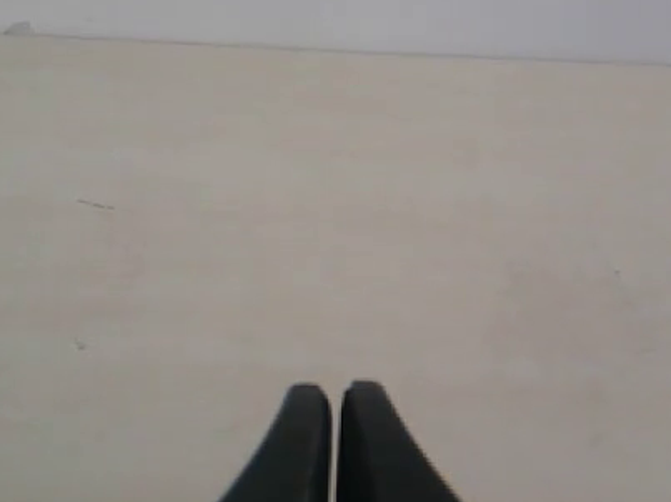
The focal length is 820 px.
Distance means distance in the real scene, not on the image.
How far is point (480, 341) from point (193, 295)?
0.14 m

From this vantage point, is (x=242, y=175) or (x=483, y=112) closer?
(x=242, y=175)

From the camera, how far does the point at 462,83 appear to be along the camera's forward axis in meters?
0.64

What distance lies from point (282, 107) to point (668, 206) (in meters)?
0.27

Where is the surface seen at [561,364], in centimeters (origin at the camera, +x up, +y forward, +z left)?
(-5.4, 38.8, -10.6)

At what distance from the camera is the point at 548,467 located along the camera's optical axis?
338 millimetres

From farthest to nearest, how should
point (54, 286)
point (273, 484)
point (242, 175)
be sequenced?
point (242, 175) → point (54, 286) → point (273, 484)

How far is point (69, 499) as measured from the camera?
31.3 centimetres

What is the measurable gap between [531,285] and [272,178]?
173 millimetres

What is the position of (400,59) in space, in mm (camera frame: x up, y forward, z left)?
(159, 671, -54)

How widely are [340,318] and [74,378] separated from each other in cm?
12.6

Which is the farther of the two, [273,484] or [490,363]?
[490,363]

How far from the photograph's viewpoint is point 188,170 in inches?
20.04

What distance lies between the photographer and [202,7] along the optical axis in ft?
2.11

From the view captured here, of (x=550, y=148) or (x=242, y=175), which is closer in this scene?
(x=242, y=175)

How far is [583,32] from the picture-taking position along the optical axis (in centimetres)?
66.3

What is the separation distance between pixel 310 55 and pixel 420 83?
0.10 m

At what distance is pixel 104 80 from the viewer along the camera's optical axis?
0.60m

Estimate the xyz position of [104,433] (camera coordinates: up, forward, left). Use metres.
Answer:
(-0.074, 0.339, 0.094)

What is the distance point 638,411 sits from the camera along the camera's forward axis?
0.37m

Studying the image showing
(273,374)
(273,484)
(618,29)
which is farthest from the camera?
(618,29)

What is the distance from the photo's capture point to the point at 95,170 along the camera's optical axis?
50.2 centimetres

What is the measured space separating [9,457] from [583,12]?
0.54 meters
